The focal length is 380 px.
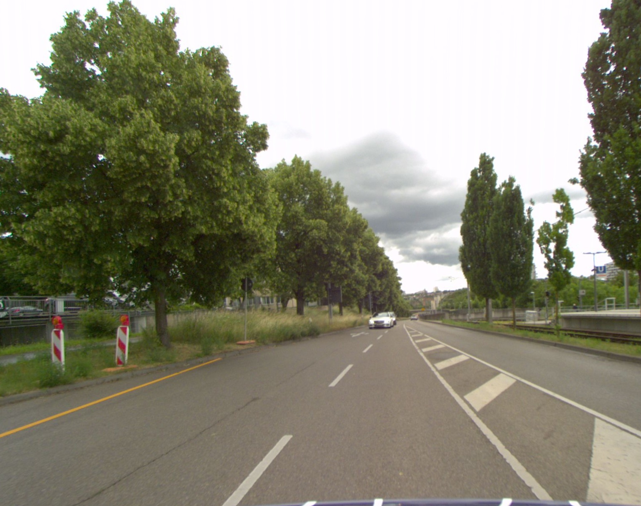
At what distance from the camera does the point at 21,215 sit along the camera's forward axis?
11.6m

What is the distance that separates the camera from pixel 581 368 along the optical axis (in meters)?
8.60

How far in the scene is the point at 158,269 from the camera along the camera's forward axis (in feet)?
47.4

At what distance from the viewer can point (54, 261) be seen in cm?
1206

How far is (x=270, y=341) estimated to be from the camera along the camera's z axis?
1780cm

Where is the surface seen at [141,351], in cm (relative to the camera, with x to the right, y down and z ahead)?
(-595, 343, 1376)

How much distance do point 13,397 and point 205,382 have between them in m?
3.43

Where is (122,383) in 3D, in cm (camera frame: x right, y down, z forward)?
(-474, 324, 981)

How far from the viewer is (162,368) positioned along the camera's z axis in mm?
11390

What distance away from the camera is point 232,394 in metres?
7.90

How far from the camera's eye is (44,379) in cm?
843

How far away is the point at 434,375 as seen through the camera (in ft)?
29.0

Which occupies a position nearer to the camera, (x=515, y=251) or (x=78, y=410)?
(x=78, y=410)

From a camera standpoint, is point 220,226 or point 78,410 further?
point 220,226

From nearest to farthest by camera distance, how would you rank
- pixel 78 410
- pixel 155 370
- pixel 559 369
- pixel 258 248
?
pixel 78 410
pixel 559 369
pixel 155 370
pixel 258 248

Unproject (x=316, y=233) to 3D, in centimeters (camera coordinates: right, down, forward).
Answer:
(-6, -112, 2385)

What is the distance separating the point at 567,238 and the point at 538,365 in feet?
26.1

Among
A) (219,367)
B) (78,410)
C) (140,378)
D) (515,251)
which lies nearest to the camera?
(78,410)

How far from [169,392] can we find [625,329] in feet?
73.0

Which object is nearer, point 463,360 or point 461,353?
point 463,360

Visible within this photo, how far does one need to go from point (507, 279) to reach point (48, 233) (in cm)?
1941

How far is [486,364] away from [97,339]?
17646mm

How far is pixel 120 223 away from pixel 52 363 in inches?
164
